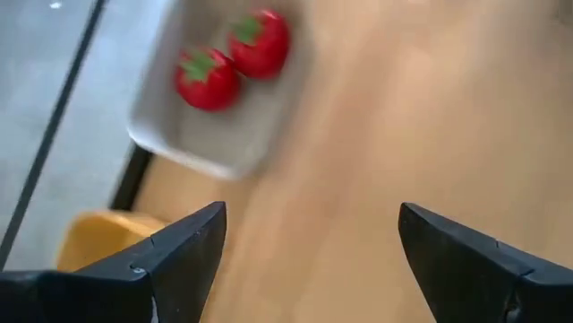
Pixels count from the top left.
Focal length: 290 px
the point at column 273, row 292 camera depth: 34.1 centimeters
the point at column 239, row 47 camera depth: 31.7 centimeters
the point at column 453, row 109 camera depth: 30.7 centimeters
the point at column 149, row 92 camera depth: 31.2 centimeters
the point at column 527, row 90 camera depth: 29.3 centimeters
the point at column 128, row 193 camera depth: 38.6 centimeters
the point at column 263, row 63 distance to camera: 31.7 centimeters
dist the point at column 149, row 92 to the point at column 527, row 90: 39.7 centimeters
